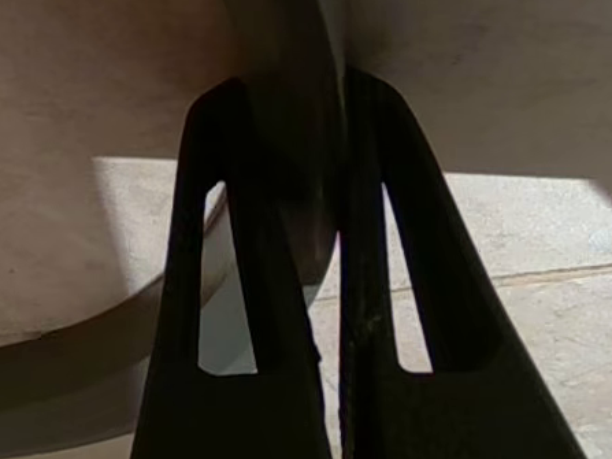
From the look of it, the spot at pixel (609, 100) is 129 millimeters from the camera.
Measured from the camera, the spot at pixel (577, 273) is 167 millimeters away.
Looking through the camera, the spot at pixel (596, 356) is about 195 millimeters away.
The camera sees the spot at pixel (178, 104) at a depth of 130 millimeters.
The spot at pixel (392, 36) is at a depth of 118 millimeters.
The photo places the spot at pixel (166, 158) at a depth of 141 millimeters.
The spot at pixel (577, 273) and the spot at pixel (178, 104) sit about 81 millimeters from each other.
